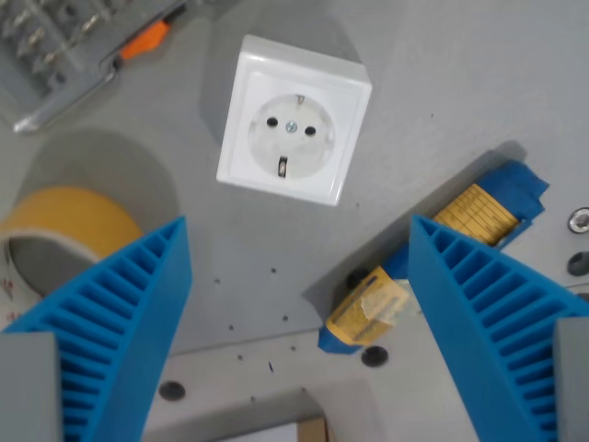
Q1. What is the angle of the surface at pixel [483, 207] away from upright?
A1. 41 deg

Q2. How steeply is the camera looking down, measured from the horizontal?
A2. 64 deg

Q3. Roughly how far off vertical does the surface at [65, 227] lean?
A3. 2 deg

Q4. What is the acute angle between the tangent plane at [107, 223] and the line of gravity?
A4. 2 deg

